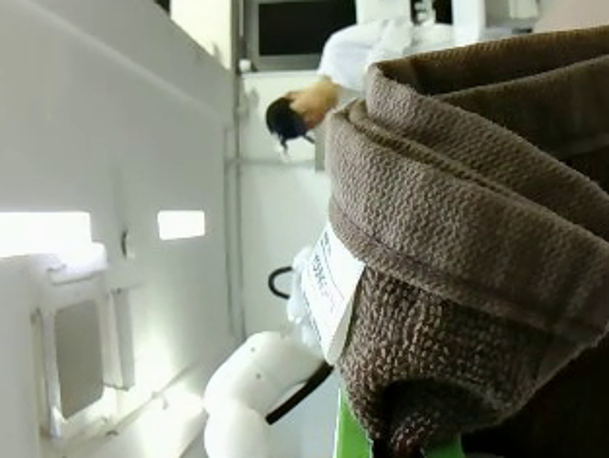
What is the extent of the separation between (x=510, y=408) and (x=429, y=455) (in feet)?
0.053

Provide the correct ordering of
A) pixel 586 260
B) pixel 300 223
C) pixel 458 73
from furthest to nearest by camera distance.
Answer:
pixel 300 223
pixel 458 73
pixel 586 260

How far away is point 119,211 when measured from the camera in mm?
3770

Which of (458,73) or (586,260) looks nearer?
(586,260)

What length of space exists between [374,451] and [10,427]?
110.18 inches

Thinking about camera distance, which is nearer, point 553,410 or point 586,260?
point 586,260

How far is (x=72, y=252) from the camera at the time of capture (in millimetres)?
3224

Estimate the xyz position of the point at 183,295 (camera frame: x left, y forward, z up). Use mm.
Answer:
(803, 4666, -438)

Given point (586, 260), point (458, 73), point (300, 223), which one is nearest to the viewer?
point (586, 260)

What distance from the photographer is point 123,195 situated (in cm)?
381.9

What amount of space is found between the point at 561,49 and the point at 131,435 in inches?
152.65

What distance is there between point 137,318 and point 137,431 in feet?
2.066

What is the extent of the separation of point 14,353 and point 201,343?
2.335m

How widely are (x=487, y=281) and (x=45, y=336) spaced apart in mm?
3045

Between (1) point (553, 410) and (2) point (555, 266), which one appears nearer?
(2) point (555, 266)

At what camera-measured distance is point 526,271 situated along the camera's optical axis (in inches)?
4.30

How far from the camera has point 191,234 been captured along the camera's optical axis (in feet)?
15.915

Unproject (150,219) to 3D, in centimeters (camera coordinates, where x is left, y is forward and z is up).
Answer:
(91.8, 417.9, 5.5)

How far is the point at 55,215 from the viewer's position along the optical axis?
3.073 meters

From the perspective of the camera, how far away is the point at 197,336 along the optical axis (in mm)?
4828

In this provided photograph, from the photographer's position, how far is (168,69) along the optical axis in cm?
458.8

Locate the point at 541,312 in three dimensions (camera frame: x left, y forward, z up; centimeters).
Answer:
(-3.8, 11.1, -1.4)

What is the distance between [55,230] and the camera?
10.064 feet
